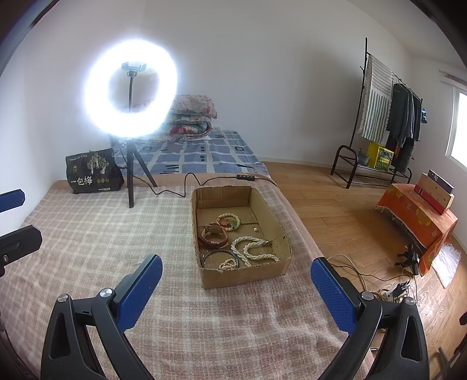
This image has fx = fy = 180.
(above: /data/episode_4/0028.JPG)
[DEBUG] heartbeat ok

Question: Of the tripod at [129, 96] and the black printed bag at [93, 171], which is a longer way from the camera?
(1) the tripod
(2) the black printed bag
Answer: 2

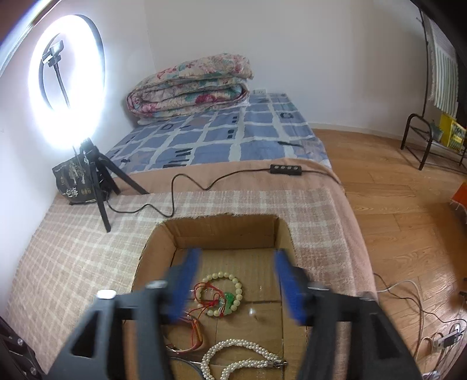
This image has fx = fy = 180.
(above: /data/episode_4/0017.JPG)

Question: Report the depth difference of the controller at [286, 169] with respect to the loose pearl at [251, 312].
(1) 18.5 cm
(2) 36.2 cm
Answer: 1

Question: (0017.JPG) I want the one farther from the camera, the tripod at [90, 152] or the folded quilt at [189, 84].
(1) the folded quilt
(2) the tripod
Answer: 1

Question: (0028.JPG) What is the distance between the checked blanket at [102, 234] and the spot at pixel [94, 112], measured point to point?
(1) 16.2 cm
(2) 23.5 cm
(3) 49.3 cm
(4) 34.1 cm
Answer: 4

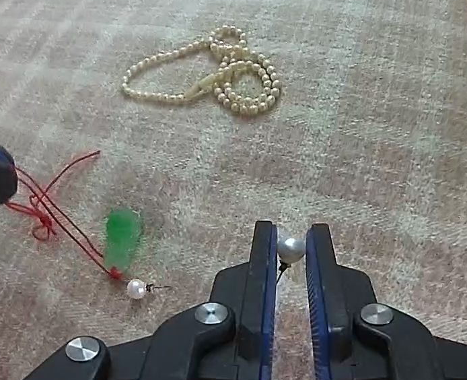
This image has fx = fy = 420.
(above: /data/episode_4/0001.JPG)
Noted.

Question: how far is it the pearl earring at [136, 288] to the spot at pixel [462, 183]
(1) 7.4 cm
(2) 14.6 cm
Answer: 2

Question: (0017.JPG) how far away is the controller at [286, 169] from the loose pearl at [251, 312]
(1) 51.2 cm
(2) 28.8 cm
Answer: 2

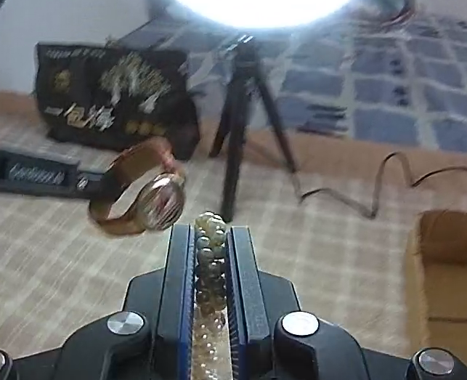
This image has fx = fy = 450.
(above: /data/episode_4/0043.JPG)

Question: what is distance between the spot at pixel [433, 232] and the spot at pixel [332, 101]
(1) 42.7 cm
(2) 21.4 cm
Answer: 1

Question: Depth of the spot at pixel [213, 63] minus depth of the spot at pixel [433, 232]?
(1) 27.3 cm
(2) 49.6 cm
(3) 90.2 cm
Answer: 2

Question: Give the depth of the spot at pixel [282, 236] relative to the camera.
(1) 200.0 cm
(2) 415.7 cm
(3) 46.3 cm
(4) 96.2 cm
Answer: 3

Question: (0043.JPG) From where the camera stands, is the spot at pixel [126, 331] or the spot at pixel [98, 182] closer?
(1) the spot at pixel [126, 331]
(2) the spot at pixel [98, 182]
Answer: 1

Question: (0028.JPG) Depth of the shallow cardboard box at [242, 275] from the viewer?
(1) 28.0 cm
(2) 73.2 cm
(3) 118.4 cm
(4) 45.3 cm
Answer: 1

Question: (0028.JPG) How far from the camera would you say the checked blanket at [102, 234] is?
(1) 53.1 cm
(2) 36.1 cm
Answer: 2

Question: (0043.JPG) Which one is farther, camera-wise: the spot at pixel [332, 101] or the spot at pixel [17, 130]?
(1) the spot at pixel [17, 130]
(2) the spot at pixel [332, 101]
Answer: 2

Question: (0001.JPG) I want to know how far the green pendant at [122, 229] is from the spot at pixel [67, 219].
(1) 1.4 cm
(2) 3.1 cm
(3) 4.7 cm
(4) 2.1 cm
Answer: 2

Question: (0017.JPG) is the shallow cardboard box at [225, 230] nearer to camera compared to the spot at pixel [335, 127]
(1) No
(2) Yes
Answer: 2

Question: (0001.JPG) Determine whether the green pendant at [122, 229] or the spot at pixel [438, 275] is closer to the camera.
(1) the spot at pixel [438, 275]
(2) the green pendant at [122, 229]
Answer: 1

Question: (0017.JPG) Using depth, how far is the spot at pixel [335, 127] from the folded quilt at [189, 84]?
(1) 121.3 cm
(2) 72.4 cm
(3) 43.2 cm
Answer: 1

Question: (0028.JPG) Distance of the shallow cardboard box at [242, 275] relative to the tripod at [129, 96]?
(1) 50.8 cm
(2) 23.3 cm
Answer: 1

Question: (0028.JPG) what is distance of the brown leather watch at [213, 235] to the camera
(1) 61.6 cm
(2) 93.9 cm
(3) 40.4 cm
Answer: 3

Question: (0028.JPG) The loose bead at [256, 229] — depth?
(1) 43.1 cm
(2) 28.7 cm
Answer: 1

